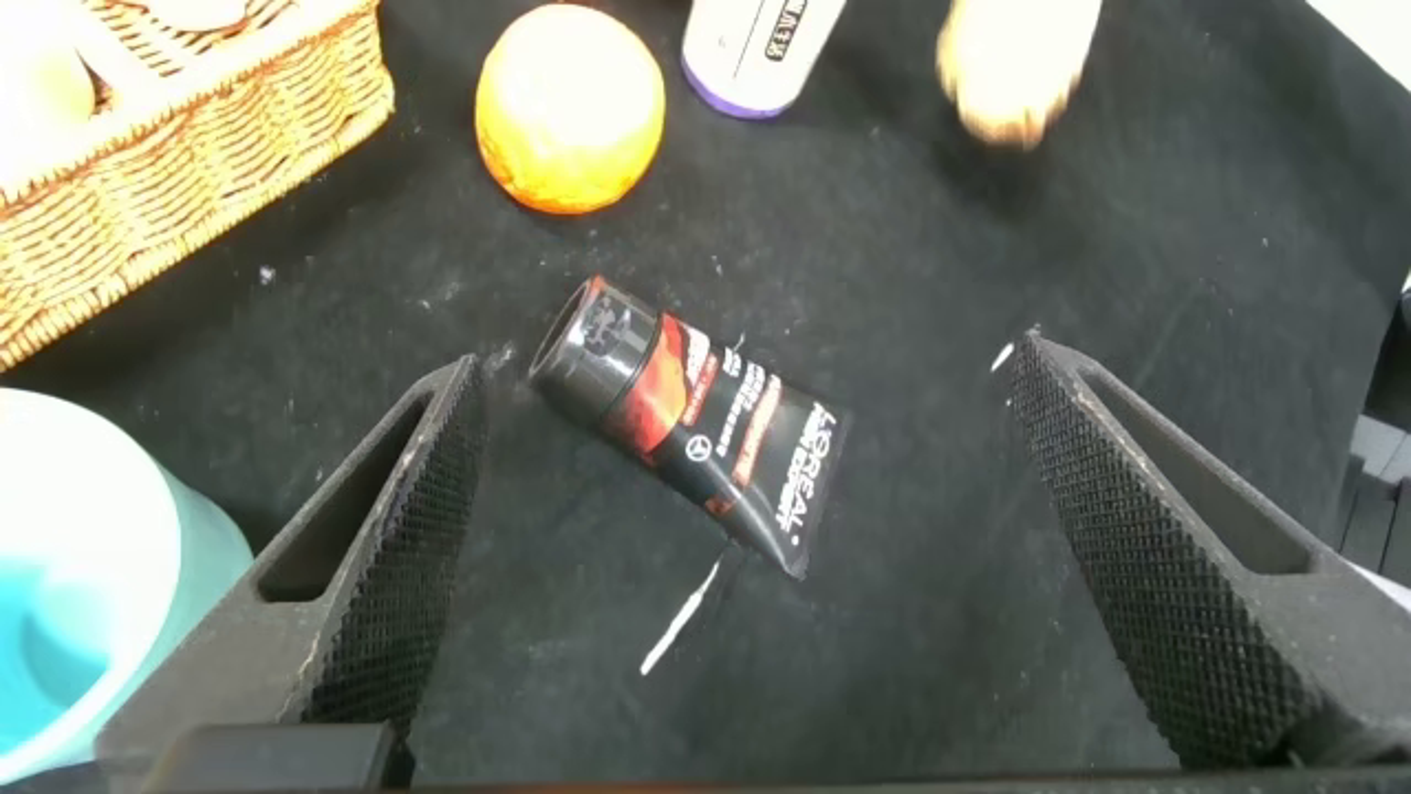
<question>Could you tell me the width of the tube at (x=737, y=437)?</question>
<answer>approximately 2.1 in</answer>
